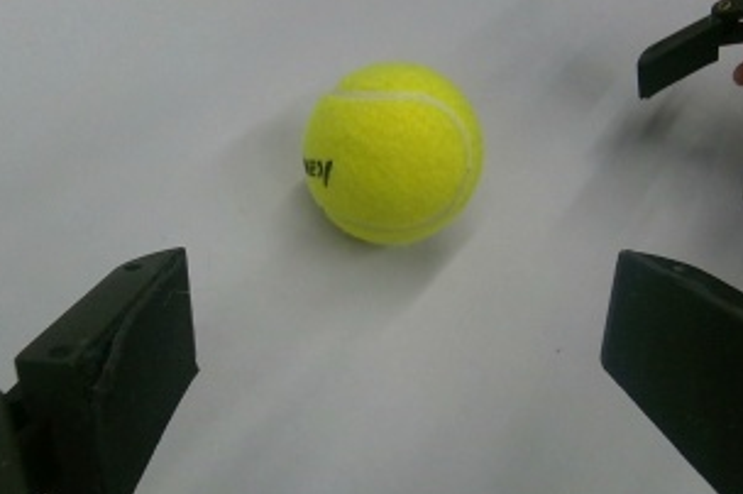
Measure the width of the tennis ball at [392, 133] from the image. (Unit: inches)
2.4 inches
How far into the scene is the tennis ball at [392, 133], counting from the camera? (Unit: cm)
16.7 centimeters
